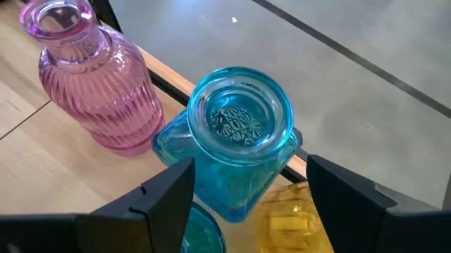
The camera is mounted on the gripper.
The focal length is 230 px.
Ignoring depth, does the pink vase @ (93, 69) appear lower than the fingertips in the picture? No.
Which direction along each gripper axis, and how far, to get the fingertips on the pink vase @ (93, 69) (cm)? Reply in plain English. You'd move 9 centimetres left, 4 centimetres up and 3 centimetres forward.
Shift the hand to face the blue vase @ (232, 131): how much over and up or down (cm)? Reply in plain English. Shift 1 centimetre left and 2 centimetres up.
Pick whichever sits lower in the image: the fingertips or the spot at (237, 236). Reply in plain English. The spot at (237, 236) is lower in the image.
